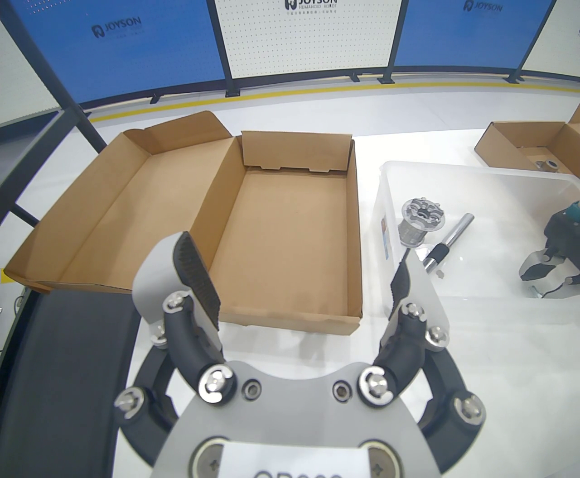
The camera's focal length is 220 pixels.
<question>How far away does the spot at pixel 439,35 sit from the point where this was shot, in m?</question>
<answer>1.50</answer>
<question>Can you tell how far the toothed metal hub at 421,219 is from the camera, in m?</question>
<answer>0.29</answer>
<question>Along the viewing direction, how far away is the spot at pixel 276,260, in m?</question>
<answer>0.33</answer>
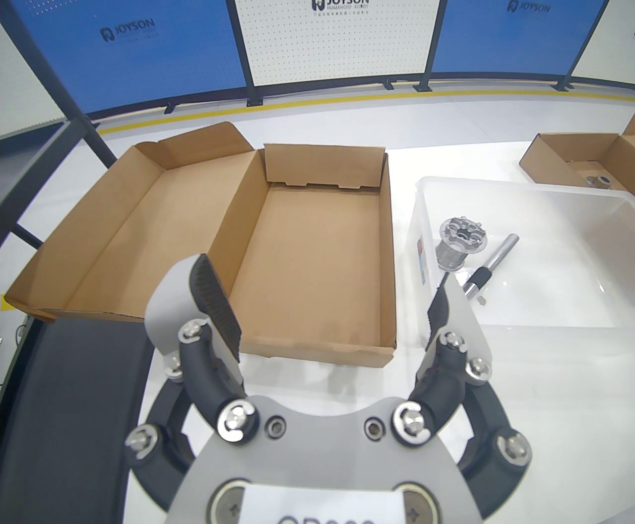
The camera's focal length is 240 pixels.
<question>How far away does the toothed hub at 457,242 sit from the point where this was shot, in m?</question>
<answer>0.29</answer>
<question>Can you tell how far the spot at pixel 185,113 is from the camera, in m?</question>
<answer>1.66</answer>
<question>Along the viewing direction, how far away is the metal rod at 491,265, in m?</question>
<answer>0.32</answer>
